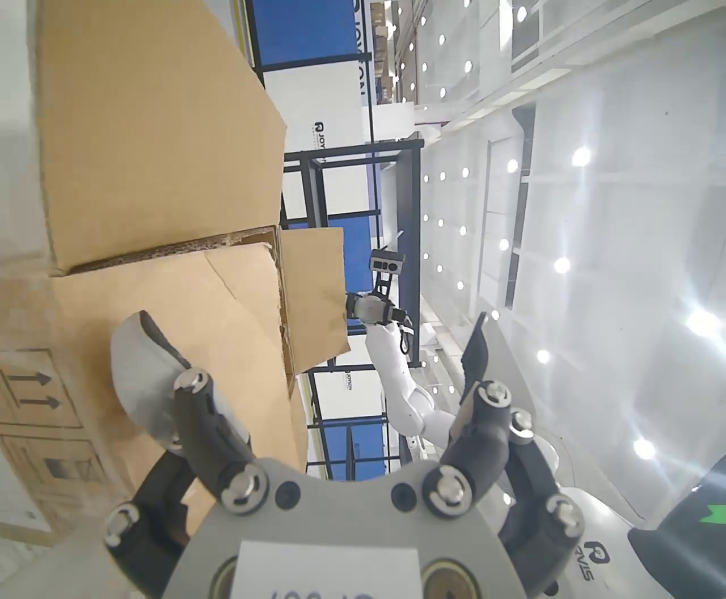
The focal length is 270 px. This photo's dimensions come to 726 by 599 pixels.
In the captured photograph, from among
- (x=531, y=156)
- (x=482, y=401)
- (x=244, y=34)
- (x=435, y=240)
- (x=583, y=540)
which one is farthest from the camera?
(x=435, y=240)

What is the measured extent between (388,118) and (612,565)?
488.8 centimetres

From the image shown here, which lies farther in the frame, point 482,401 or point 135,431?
point 135,431

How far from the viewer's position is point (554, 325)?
4.375 metres

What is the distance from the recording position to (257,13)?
7.311ft

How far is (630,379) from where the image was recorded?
3.572 m

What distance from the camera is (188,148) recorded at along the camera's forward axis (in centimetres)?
12.9

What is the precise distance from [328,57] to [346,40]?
20.7 cm

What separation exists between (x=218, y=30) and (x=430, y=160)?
250.75 inches

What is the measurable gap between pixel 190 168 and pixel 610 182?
5.081 meters

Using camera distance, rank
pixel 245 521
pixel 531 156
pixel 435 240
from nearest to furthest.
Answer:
1. pixel 245 521
2. pixel 531 156
3. pixel 435 240

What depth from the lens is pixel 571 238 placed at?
12.809ft

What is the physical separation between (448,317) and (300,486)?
248.98 inches

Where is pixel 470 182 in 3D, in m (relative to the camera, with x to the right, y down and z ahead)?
(2.324, -2.289, 5.014)

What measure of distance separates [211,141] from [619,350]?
17.557ft

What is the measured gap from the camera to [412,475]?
2.42 inches

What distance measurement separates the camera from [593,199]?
3567mm

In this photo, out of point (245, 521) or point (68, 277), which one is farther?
point (68, 277)

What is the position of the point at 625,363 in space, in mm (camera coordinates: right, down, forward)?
(3968, 830, 3604)

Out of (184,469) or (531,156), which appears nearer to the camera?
(184,469)

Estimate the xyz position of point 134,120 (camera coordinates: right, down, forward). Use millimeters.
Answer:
(-77, -67, 93)

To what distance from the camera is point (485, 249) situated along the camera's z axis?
5.092 meters

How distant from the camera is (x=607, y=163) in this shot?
3.347 m
